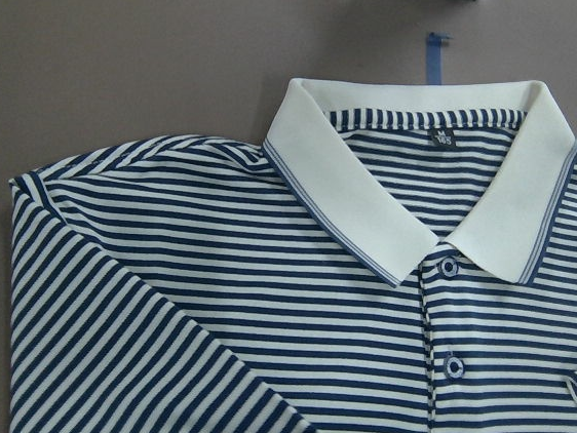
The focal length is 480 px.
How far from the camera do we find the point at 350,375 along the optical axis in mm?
229

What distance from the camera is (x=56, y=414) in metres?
0.199

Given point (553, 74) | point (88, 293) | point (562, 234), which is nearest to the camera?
point (88, 293)

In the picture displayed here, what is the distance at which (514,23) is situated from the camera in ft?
1.047

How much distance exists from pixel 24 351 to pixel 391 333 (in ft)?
0.554

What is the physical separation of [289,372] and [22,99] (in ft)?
0.616

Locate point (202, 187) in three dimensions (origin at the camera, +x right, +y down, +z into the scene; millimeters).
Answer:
(-43, -15, 240)

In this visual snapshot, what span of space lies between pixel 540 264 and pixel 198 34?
225mm

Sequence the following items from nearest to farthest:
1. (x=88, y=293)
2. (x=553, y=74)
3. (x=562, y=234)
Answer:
(x=88, y=293), (x=562, y=234), (x=553, y=74)

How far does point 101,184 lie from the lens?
0.228 m

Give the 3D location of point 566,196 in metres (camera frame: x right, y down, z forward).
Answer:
(0.166, -0.012, 0.287)

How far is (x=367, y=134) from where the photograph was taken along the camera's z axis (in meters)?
0.263

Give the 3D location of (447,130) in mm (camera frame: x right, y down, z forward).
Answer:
(90, -49, 274)

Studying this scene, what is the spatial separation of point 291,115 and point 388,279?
0.096 meters

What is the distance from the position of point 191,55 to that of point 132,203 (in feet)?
0.298

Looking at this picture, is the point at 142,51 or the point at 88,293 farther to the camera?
the point at 142,51

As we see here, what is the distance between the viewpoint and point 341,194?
0.810ft

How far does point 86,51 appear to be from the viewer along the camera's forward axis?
0.249 m

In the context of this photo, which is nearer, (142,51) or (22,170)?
(22,170)

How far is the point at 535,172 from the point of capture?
10.95 inches

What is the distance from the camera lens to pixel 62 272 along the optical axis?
0.212m

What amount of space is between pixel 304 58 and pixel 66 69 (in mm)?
129

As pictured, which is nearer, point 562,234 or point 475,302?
point 475,302
